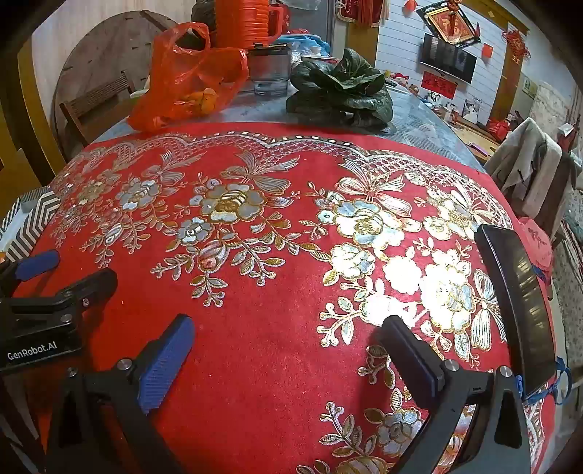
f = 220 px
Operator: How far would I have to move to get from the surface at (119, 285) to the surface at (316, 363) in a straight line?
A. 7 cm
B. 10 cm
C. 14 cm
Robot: C
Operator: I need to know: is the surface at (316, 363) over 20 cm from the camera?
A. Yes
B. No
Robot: B
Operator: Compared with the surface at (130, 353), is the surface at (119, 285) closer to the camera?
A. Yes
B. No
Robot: B
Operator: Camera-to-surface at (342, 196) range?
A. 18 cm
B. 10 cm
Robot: A
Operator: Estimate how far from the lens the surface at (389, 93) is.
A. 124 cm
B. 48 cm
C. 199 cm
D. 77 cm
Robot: B
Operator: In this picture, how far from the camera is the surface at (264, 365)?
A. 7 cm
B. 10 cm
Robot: B
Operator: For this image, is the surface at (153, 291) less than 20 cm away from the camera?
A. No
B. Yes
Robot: B
